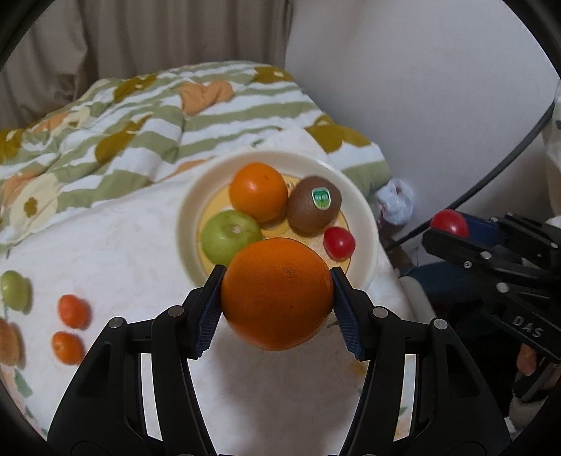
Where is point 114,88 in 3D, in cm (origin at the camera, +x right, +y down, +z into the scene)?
(-77.2, -59.1, 65.3)

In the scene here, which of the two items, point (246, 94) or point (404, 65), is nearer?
point (404, 65)

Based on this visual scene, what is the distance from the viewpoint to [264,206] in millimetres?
196

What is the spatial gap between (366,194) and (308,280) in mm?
452

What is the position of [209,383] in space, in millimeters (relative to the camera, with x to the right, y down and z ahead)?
(-61, 147, 137)

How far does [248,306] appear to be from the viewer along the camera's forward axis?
0.081 metres

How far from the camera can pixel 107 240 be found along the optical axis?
0.621ft

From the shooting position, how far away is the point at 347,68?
2.245 ft

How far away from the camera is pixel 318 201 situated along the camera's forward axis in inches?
7.82

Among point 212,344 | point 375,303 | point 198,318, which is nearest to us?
point 198,318

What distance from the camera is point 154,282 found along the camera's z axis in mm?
179

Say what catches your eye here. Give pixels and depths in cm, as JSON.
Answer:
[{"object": "plate", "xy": [364, 224], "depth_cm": 21.5}]

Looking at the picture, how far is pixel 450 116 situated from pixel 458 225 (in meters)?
0.549

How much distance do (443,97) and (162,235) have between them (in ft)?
2.336

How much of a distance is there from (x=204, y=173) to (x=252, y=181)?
6.0 centimetres

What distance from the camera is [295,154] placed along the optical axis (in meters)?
0.248

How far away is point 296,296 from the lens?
0.276ft

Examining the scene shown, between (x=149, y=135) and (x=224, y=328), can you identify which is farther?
(x=149, y=135)
